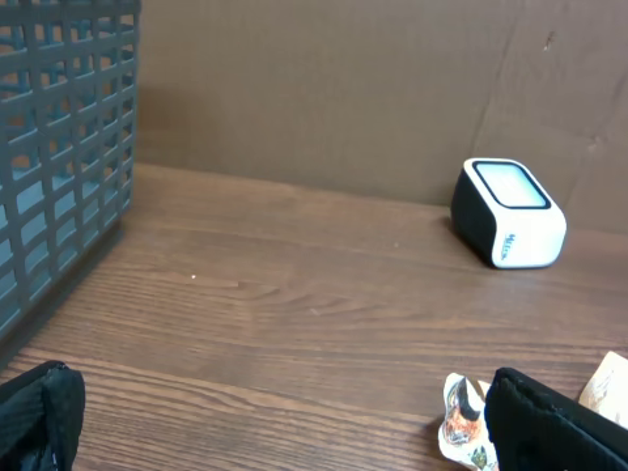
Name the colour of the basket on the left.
Blue-grey

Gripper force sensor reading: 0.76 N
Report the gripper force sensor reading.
0.76 N

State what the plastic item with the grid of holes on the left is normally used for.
It is normally used for holding or carrying things.

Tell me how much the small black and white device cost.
I can't tell its price from the photo.

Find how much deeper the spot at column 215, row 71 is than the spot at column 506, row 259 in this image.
0.083 m.

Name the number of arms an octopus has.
Eight arms

